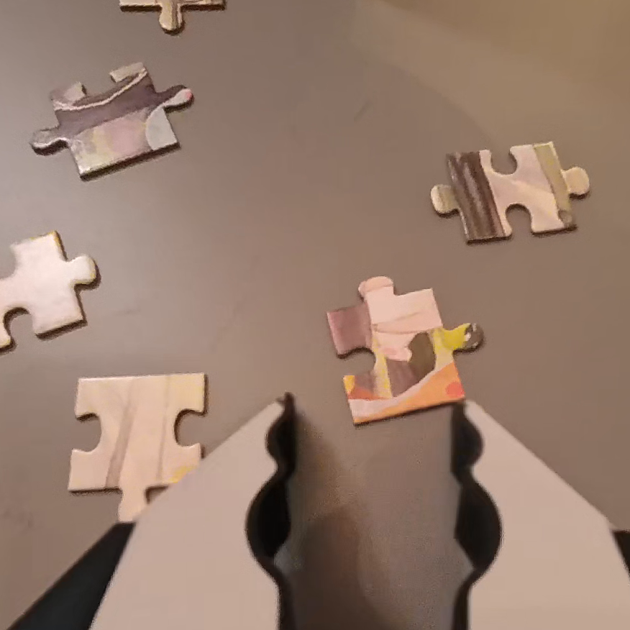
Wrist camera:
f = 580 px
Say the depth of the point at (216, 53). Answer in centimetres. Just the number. 22.0
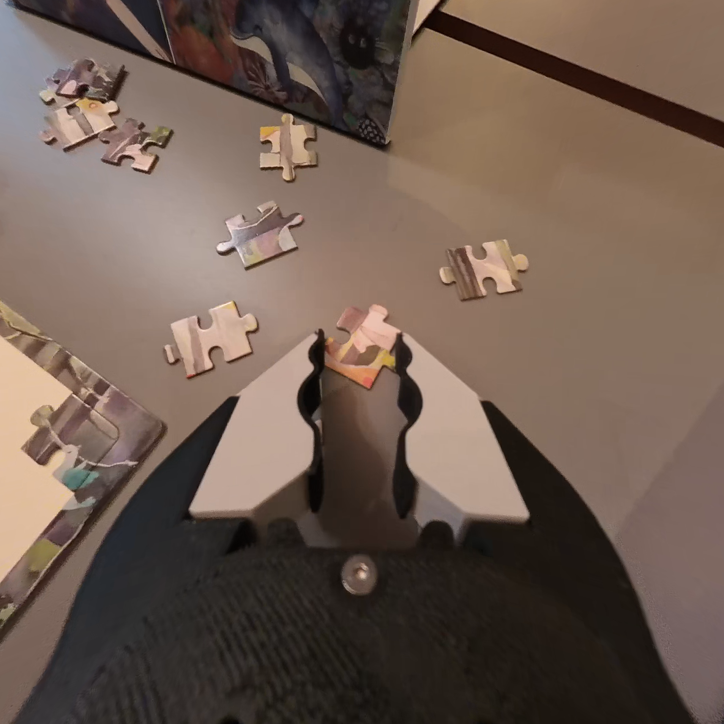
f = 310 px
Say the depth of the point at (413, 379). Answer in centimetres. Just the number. 10.1
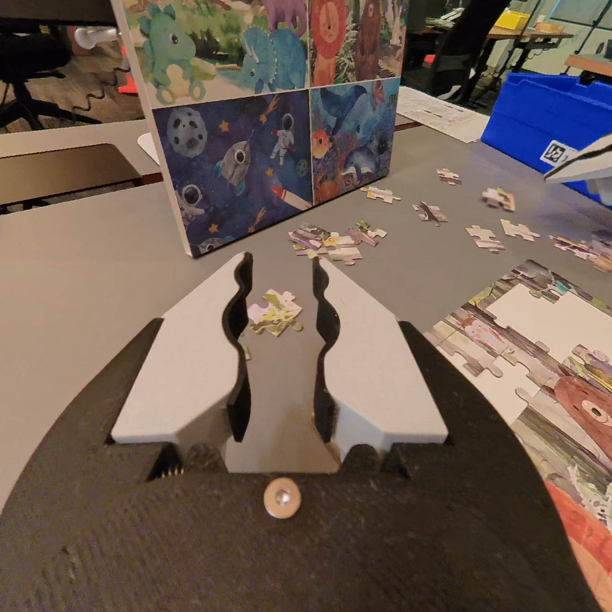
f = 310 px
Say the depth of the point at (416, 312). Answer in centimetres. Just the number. 25.8
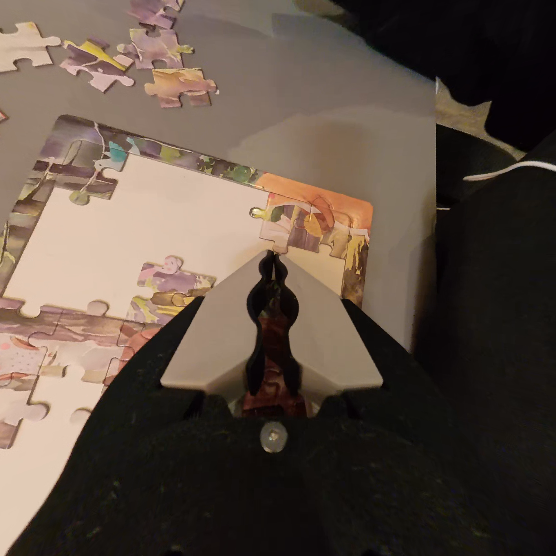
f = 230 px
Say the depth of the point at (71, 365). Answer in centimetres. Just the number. 12.3
